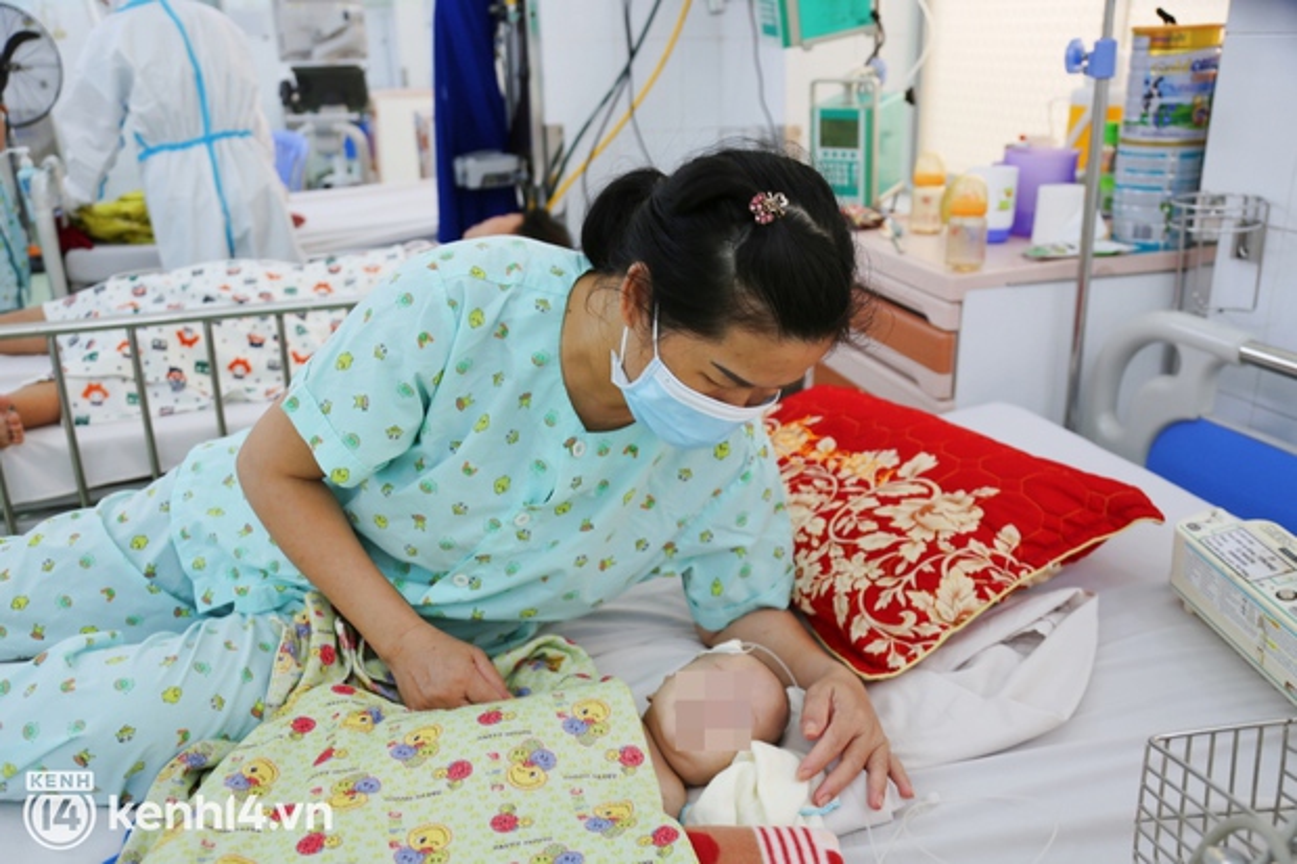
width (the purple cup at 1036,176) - 11 cm
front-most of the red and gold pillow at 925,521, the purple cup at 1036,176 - the red and gold pillow
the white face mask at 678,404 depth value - 144 cm
